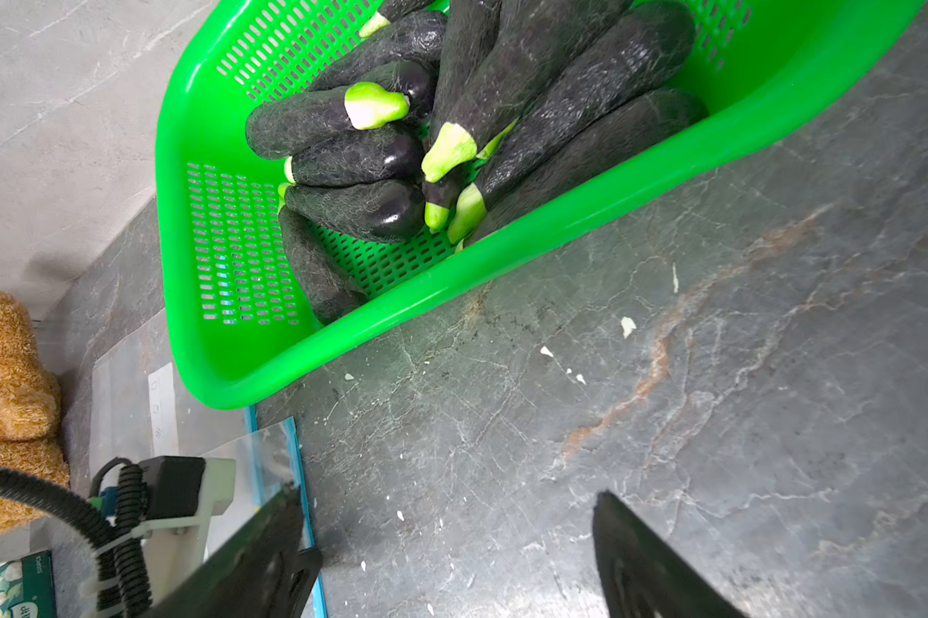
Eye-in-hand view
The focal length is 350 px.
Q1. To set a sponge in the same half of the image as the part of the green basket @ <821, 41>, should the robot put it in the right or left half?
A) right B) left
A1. A

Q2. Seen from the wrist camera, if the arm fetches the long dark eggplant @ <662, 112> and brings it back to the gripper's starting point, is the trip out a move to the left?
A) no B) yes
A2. A

